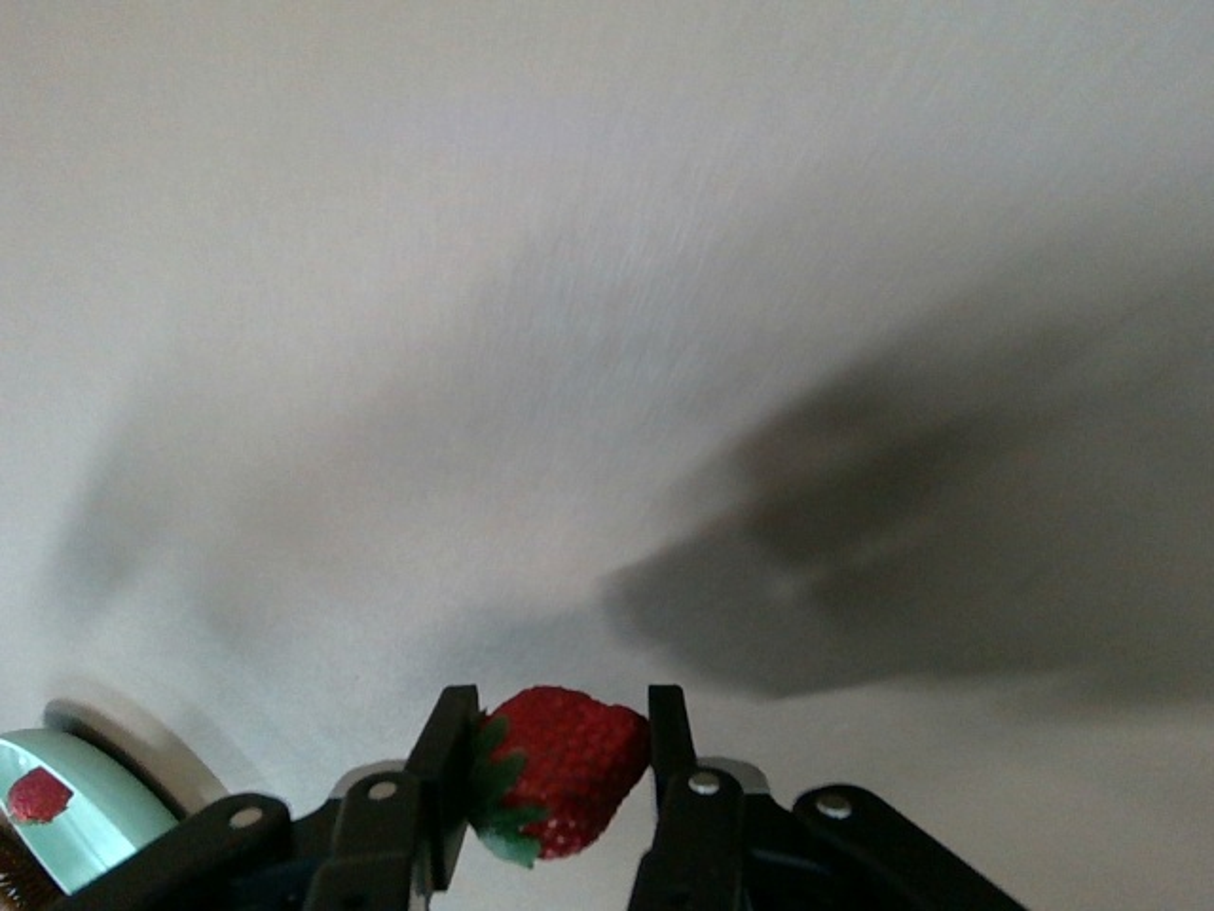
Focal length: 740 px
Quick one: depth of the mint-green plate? 34.5 cm
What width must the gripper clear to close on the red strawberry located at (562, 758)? 2.9 cm
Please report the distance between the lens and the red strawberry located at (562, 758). 13.5 cm
